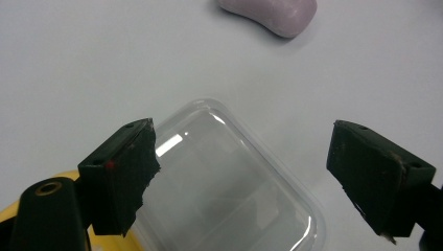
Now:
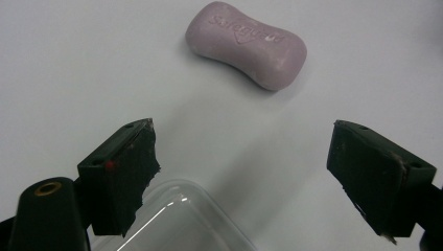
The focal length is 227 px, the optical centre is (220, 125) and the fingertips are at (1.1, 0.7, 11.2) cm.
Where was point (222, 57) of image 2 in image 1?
[243, 9]
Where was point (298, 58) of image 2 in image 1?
[310, 7]
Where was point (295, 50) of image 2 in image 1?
[306, 1]
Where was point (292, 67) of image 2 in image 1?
[304, 14]
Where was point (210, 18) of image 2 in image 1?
out of view
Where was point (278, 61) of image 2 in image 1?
[292, 8]
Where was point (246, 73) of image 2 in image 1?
[262, 24]
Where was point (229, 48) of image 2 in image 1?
[250, 0]
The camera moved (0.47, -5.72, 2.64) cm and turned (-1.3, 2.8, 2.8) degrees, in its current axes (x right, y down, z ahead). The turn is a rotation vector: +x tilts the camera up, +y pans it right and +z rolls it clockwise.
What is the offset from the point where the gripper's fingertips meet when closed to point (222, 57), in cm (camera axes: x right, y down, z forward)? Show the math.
Same point in image 1: (243, 9)
Lens distortion: small
Corrected for the turn = (243, 9) rotated by (1.3, -2.8, -2.8) degrees = (226, 2)
Disparity in y = 2 - 57 = -55 px
Pixels from centre = 2 - 125 = -123 px
Depth = (focal length * move down - pixels from centre * move ahead) / disparity = (227 * (-5.72) - (-123) * 2.64) / (-55) = (-1298.44 - (-324.72)) / (-55) = -973.72 / (-55) = 17.7 cm
Right of the camera = (x - centre x) * depth / focal length = (222 - 220) * 17.7 / 227 = 0.2 cm
Down from the camera = (y - centre y) * depth / focal length = (57 - 125) * 17.7 / 227 = -5.3 cm
From the fingertips = (right, down, depth) - fingertips = (0.2, -5.3, 17.7) - (1.1, 0.7, 11.2) = (-0.9, -6.0, 6.5) cm
Would the fingertips close on that exact spot? no
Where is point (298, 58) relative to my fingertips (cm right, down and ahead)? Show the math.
Same point in image 1: (310, 7)
Lens distortion: small
Corrected for the turn = (310, 7) rotated by (1.3, -2.8, -2.8) degrees = (292, -1)
Disparity in y = -1 - 58 = -59 px
Pixels from centre = -1 - 125 = -126 px
Depth = (focal length * move down - pixels from centre * move ahead) / disparity = (227 * (-5.72) - (-126) * 2.64) / (-59) = (-1298.44 - (-332.64)) / (-59) = -965.8 / (-59) = 16.4 cm
Right of the camera = (x - centre x) * depth / focal length = (298 - 220) * 16.4 / 227 = 5.6 cm
Down from the camera = (y - centre y) * depth / focal length = (58 - 125) * 16.4 / 227 = -4.8 cm
From the fingertips = (right, down, depth) - fingertips = (5.6, -4.8, 16.4) - (1.1, 0.7, 11.2) = (4.5, -5.5, 5.2) cm
Would the fingertips close on that exact spot? no
